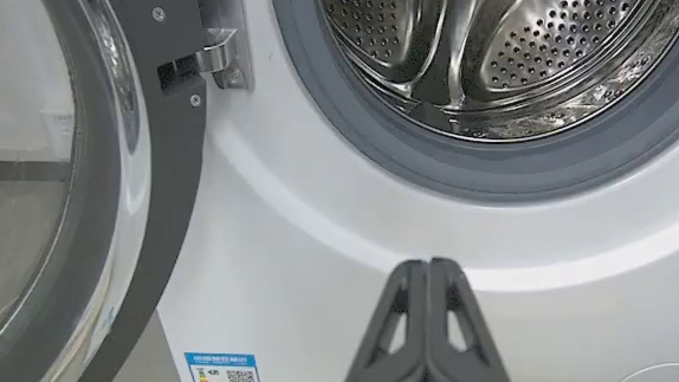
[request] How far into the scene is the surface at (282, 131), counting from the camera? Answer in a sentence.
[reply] As far as I can tell, the surface at (282, 131) is 18.0 inches from the camera.
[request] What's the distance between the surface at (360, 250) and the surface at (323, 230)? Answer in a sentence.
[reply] The distance of the surface at (360, 250) from the surface at (323, 230) is about 1.4 inches.
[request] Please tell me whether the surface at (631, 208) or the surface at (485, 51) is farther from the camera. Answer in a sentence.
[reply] In this photo, of the surface at (631, 208) and the surface at (485, 51), the more distant one is the surface at (485, 51).
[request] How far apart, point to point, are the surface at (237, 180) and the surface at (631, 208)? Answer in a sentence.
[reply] Going straight from the surface at (237, 180) to the surface at (631, 208) covers 12.4 inches.
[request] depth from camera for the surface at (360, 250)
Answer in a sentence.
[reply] The surface at (360, 250) has a depth from the camera of 19.3 inches.
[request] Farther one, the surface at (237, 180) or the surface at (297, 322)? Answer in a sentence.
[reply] Of the surface at (237, 180) and the surface at (297, 322), the one with the larger depth is the surface at (297, 322).
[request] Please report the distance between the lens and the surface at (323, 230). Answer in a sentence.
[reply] The surface at (323, 230) appears at a camera distance of 19.1 inches.
